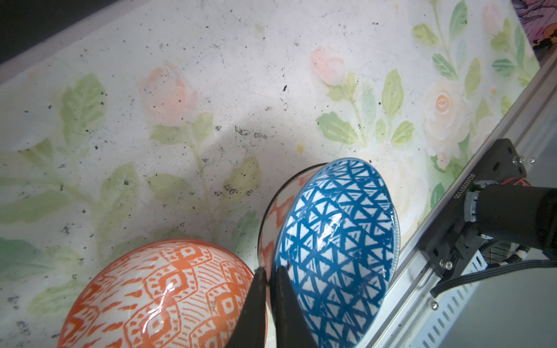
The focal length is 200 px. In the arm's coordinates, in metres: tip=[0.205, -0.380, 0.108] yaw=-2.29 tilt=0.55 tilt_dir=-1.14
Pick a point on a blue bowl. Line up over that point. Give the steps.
Blue bowl: pixel (339, 237)
Spot straight below the gripper: (245, 228)
Gap right in the picture ≈ 0.073 m
Gap up in the picture ≈ -0.001 m
Picture right, in the arm's axes = (cos(yaw), sin(yaw)) = (cos(-2.29), sin(-2.29)) = (-0.659, -0.752)
Picture up, in the arm's axes = (-sin(yaw), cos(yaw)) = (0.752, -0.659)
Move = gap right * picture right + gap up * picture up = 0.073 * (-0.659, -0.752) + (-0.001) * (0.752, -0.659) = (-0.049, -0.054) m
New position = tip + move = (0.205, -0.380) + (-0.049, -0.054) = (0.156, -0.434) m
Distance to move = sqrt((-0.049)^2 + (-0.054)^2) = 0.073 m
Lined up before moving (within 0.02 m)? 0.073 >= 0.02, so no
